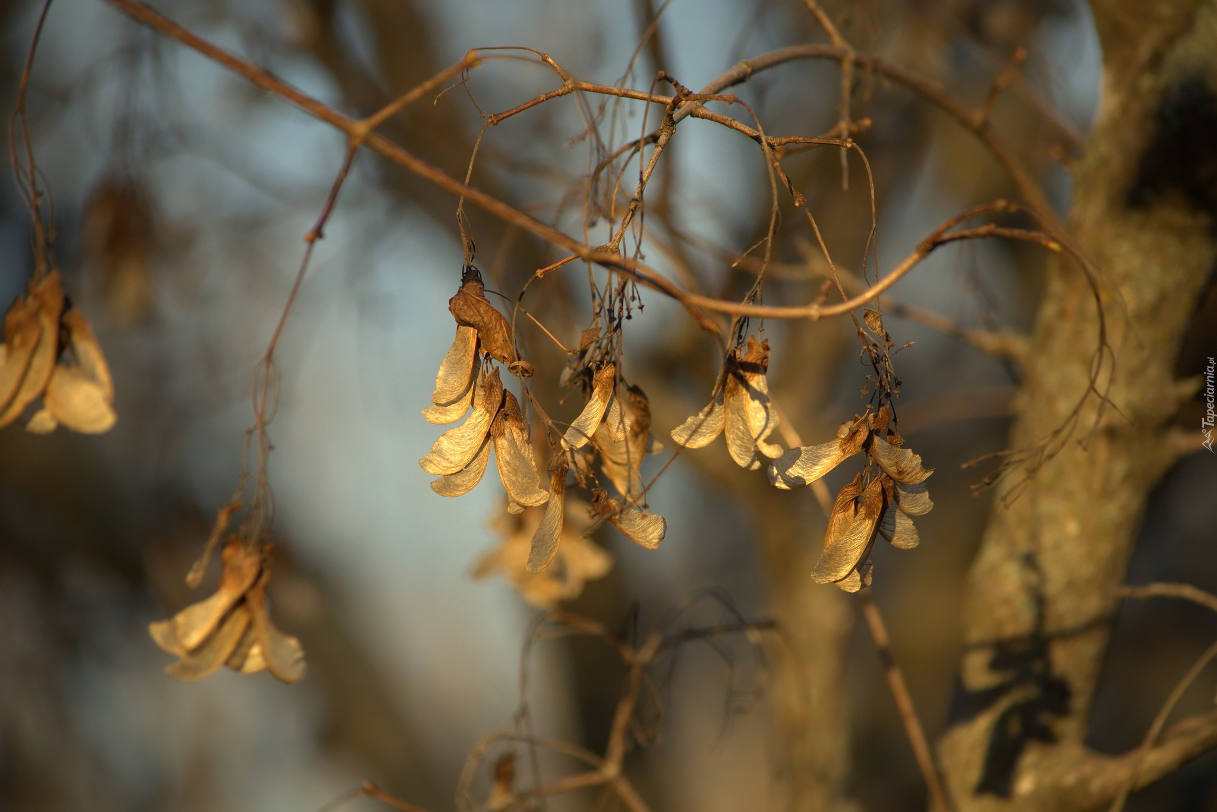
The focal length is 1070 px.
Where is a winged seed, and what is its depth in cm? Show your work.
Position in the image: (515, 455)
Endpoints: (504, 392), (528, 506)
Apparent span = √((528 − 504)² + (506 − 392)²) = 116 px
True span ≈ 2.8 cm
Distance from the camera = focal length × true span / apparent span = 1070 × 2.8 / 116 = 25.8 cm
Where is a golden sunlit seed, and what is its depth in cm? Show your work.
Position in the image: (592, 408)
Endpoints: (572, 447), (614, 366)
Apparent span = √((614 − 572)² + (447 − 366)²) = 91 px
True span ≈ 2.1 cm
Distance from the camera = focal length × true span / apparent span = 1070 × 2.1 / 91 = 24.7 cm
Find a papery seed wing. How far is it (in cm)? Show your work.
Position in the image: (44, 343)
Endpoints: (3, 424), (57, 272)
Apparent span = √((57 − 3)² + (424 − 272)²) = 161 px
True span ≈ 4.1 cm
Distance from the camera = focal length × true span / apparent span = 1070 × 4.1 / 161 = 27.2 cm
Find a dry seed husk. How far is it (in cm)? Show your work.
Position in the image: (749, 407)
Endpoints: (749, 336), (750, 470)
Apparent span = √((750 − 749)² + (470 − 336)²) = 134 px
True span ≈ 3.1 cm
Distance from the camera = focal length × true span / apparent span = 1070 × 3.1 / 134 = 24.8 cm
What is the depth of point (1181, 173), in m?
0.359
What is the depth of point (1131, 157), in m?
0.366
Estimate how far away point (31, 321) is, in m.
0.269
